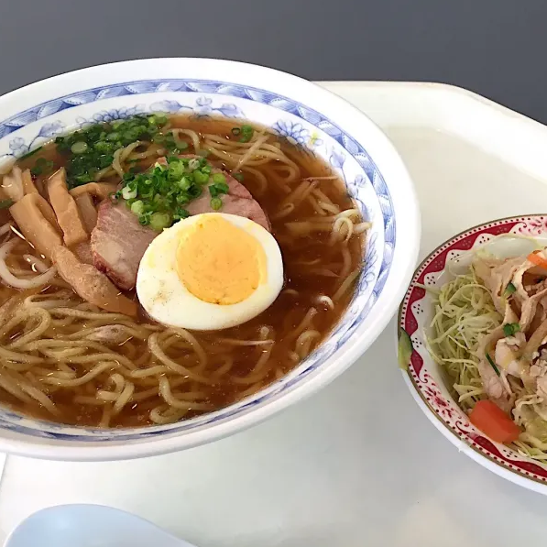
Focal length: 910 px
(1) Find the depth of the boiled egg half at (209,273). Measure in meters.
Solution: 0.328
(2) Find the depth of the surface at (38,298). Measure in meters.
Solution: 0.345
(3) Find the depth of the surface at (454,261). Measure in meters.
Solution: 0.367
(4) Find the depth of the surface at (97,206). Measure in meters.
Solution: 0.369
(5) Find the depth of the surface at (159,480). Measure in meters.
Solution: 0.315
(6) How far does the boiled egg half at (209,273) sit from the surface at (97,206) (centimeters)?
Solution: 7.1
